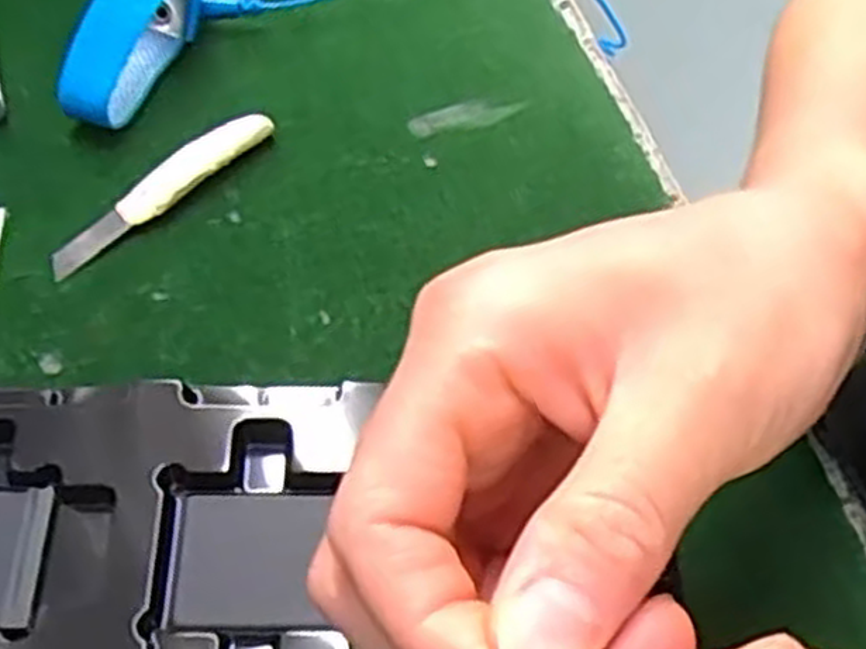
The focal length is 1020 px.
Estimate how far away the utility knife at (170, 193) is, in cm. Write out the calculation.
Edges: (51, 269), (263, 115)
True span parallel to the image plane ≈ 8.5 cm
Span in the image = √((263 - 51)² + (269 - 115)²) = 262 px
Depth = focal length × true span / span in the image = 1020 × 8.5 / 262 = 33.1 cm
